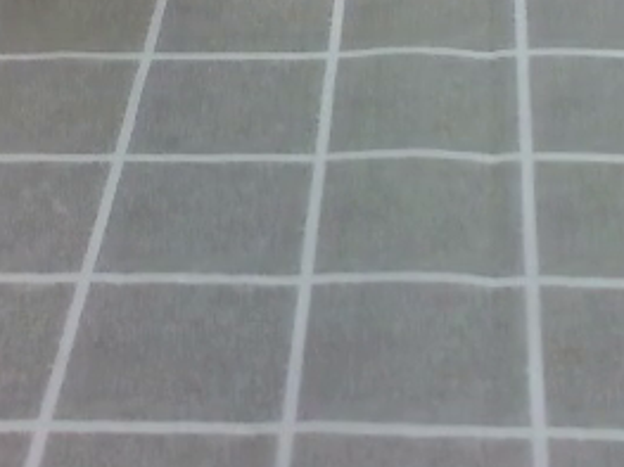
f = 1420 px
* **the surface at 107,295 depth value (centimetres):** 30.6
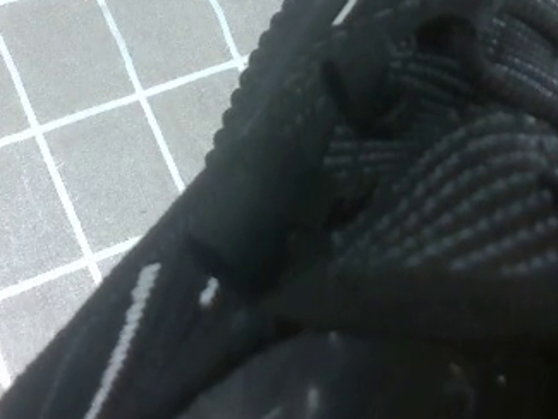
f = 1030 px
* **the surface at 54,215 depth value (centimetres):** 34.5
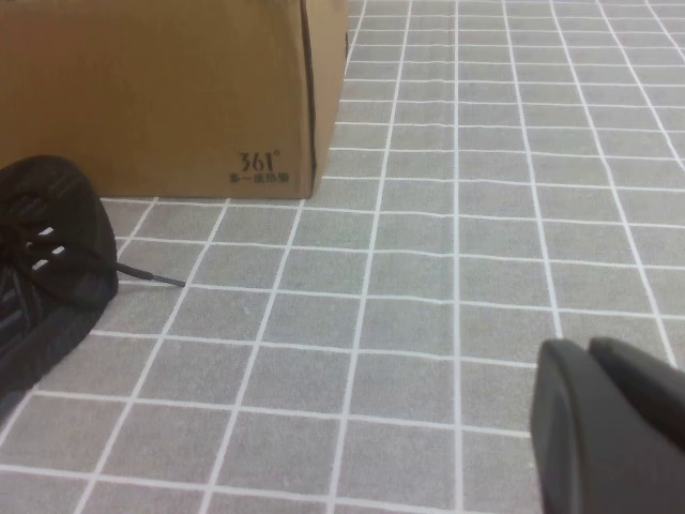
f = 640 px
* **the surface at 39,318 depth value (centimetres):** 29.9
